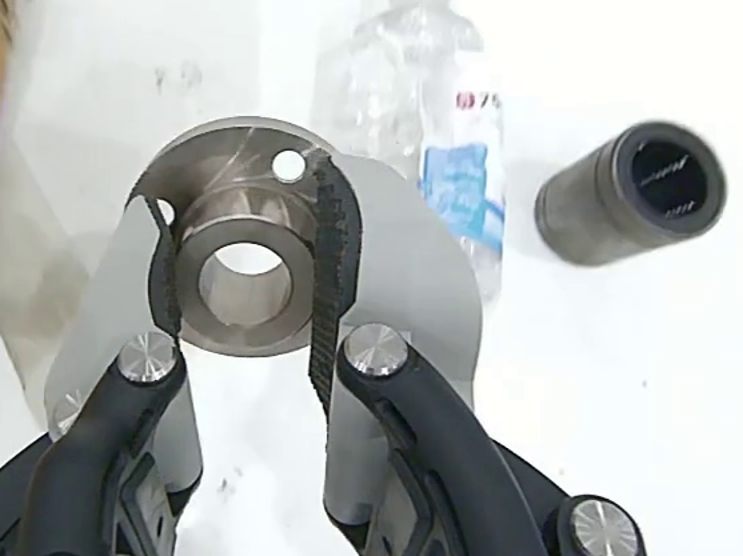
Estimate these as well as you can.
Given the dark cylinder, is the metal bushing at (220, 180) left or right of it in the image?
Left.
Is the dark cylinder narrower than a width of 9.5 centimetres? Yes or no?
Yes.
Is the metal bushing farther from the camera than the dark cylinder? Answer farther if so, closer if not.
Closer.
